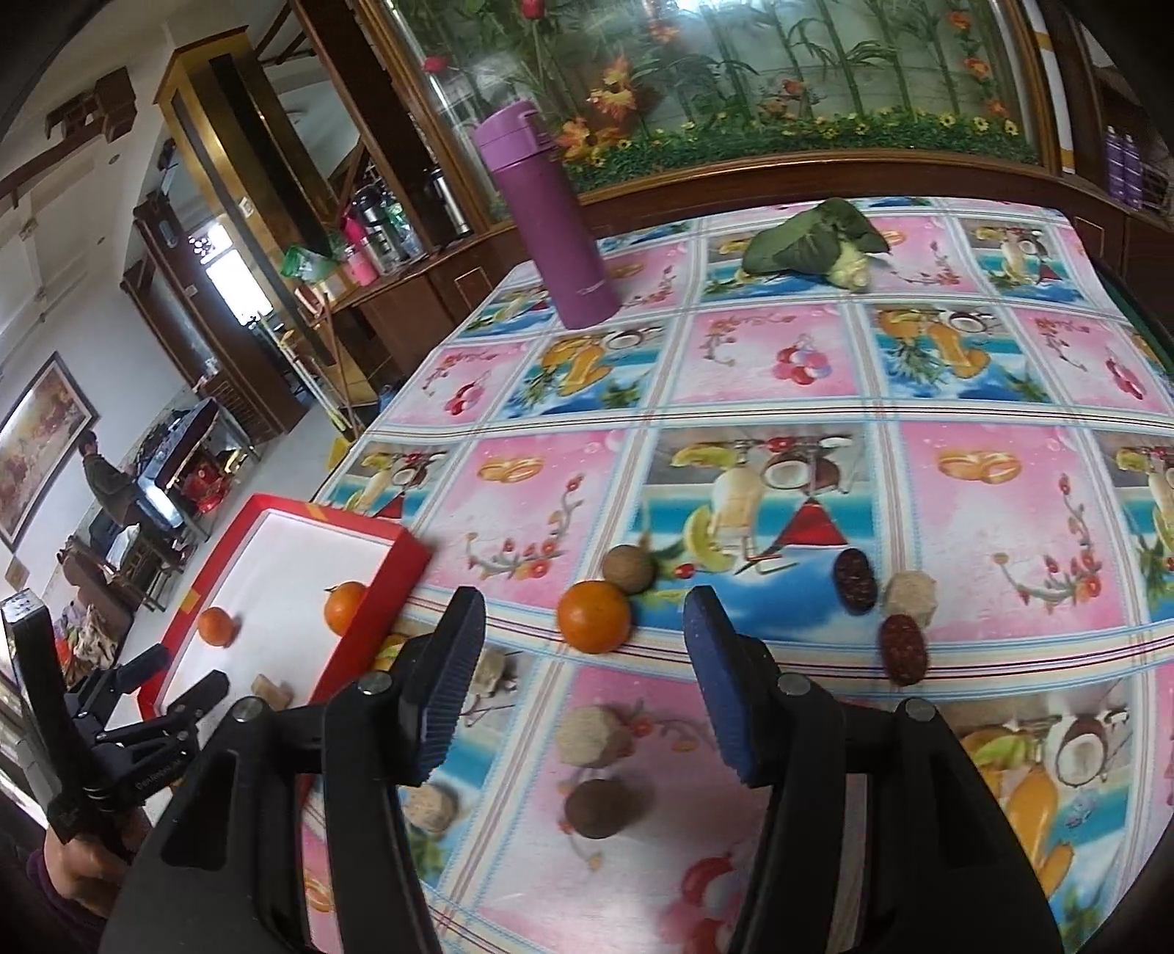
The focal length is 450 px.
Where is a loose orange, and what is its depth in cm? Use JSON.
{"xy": [593, 615], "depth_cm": 17.9}
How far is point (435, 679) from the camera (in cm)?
8.0
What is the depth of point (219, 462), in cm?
318.6
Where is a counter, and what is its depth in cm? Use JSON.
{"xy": [808, 382], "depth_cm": 25.6}
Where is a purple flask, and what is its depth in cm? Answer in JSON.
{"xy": [547, 221], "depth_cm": 35.0}
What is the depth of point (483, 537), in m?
0.273
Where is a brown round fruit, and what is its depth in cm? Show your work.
Pixel: (629, 569)
Endpoints: (607, 552), (654, 583)
Apparent size = sqrt((654 - 607)^2 + (583 - 552)^2) = 56 px
Real size ≈ 2.6 cm
Distance from the camera = focal length * real size / apparent size = 450 * 2.6 / 56 = 20.9 cm
